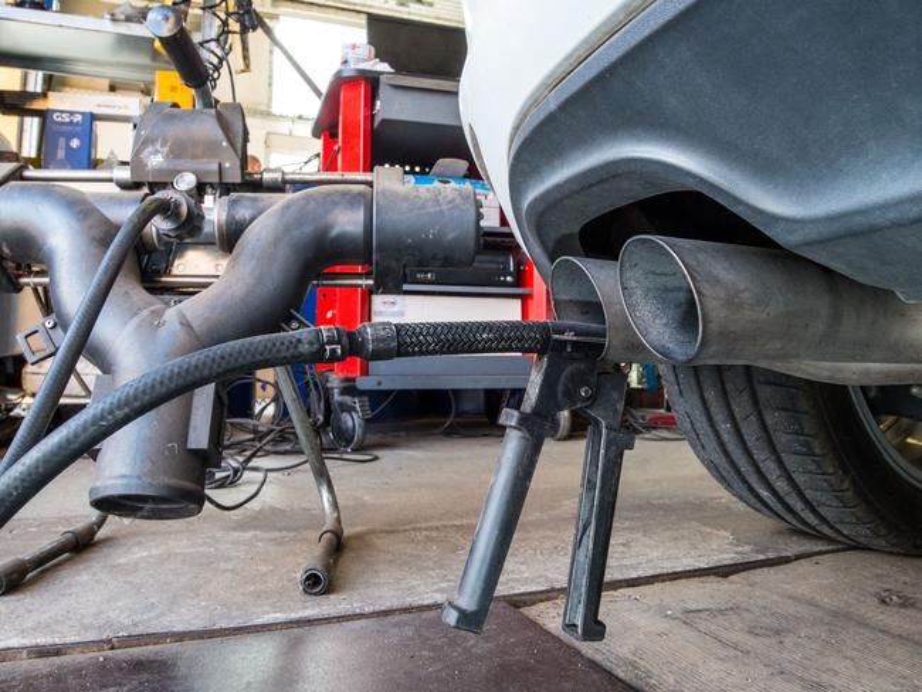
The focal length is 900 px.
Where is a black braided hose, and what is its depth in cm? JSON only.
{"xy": [471, 338], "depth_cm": 64.5}
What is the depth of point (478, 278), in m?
2.210
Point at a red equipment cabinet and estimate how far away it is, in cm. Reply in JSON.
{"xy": [358, 158], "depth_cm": 228.0}
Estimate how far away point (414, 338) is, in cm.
62.8
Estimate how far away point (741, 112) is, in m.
0.502
